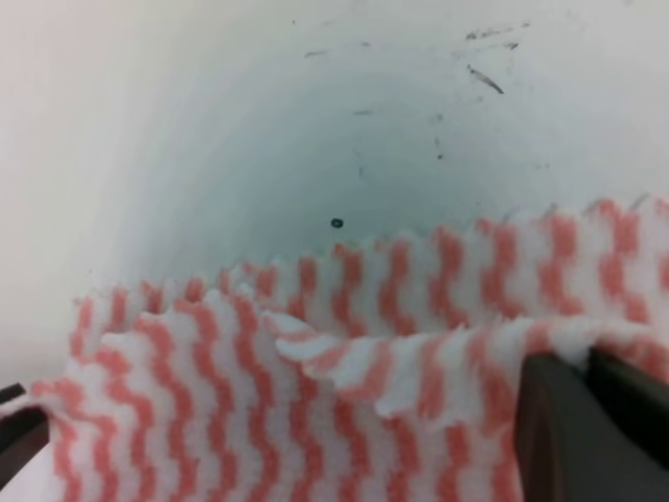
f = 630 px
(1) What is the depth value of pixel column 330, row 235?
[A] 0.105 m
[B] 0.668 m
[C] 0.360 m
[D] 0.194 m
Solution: [D] 0.194 m
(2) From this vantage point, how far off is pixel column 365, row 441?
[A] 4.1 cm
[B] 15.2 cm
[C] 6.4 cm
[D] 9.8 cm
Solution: [B] 15.2 cm
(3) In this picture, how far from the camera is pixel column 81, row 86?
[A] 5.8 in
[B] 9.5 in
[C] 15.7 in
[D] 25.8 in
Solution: [B] 9.5 in
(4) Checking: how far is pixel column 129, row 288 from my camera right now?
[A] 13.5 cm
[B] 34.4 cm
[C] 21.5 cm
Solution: [C] 21.5 cm
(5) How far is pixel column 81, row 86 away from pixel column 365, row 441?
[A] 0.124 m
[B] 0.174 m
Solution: [B] 0.174 m
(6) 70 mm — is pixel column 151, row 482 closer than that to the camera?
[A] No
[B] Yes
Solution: [A] No
